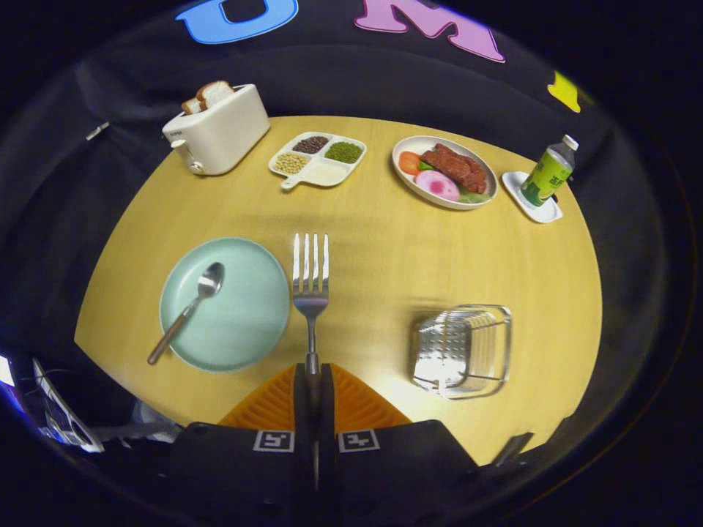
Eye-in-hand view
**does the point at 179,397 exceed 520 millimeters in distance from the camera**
no

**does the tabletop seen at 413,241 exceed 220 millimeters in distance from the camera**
yes

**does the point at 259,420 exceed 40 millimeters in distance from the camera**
yes

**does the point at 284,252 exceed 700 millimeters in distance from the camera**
no

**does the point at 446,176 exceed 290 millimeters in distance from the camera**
yes

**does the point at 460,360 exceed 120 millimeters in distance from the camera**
yes

